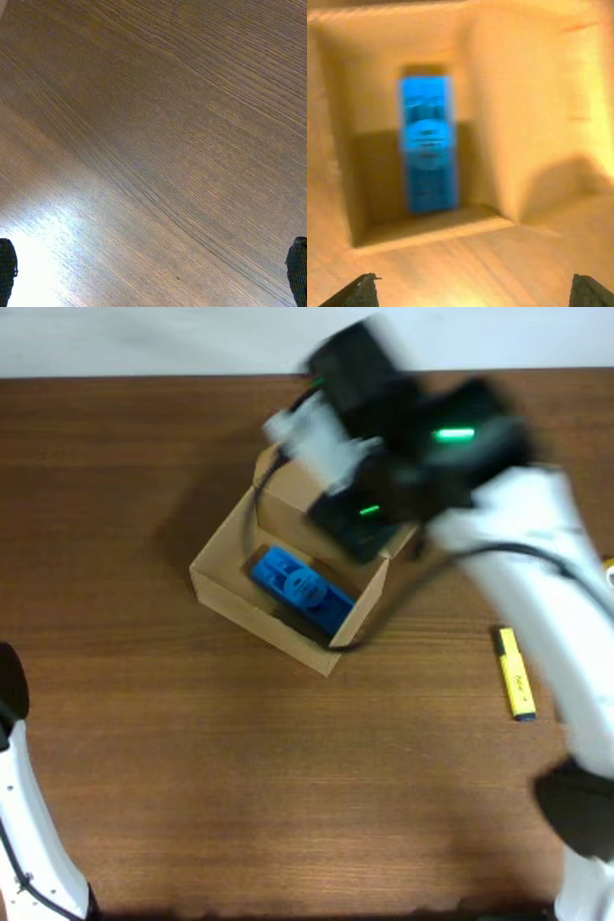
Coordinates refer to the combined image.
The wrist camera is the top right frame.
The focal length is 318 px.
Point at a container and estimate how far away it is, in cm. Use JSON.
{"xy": [547, 116], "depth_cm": 33.6}
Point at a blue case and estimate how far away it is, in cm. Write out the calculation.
Position in the image: (428, 146)
Edge pixels: (425, 76), (430, 213)
Size in the image = √((430 − 425)² + (213 − 76)²) = 137 px
Actual size ≈ 15.5 cm
Distance = focal length × actual size / size in the image = 318 × 15.5 / 137 = 36.0 cm
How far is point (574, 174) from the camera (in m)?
0.364
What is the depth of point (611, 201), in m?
0.413
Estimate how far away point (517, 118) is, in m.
0.309
